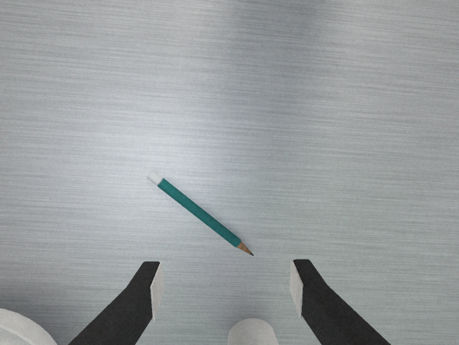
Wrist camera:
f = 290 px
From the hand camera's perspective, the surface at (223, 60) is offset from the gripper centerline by 4.8 inches up.
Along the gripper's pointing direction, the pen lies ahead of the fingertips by 4.5 inches.
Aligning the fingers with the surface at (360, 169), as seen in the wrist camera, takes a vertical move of 1.0 inches up.
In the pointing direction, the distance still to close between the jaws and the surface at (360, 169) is 5.0 inches.
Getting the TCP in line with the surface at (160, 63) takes 2.1 inches to the left and 4.6 inches up.
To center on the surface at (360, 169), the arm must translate right.
